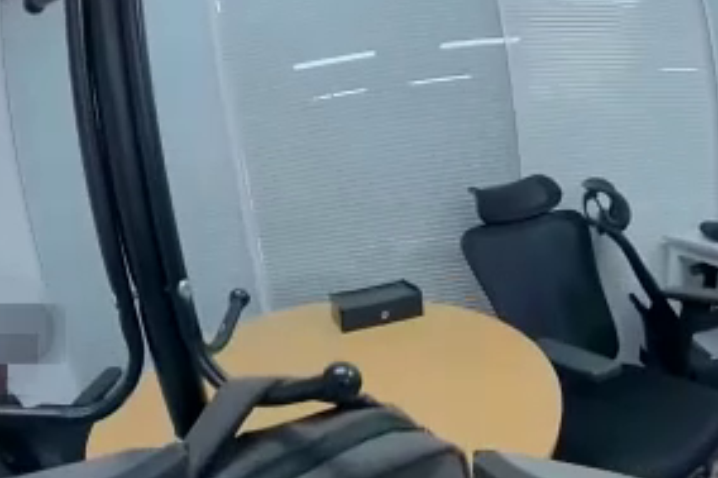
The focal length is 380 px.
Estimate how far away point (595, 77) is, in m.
1.182
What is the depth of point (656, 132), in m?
1.207
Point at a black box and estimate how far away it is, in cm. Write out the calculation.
Location: (377, 304)
Opposite edges: (332, 314), (424, 297)
Size in pixels = sqrt((424 - 332)**2 + (314 - 297)**2) = 94 px
Actual size ~ 25.7 cm
Distance from the camera = focal length * actual size / size in pixels = 380 * 25.7 / 94 = 103.9 cm
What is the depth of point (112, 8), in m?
0.191
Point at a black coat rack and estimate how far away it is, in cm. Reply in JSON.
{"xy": [122, 142], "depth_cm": 21.0}
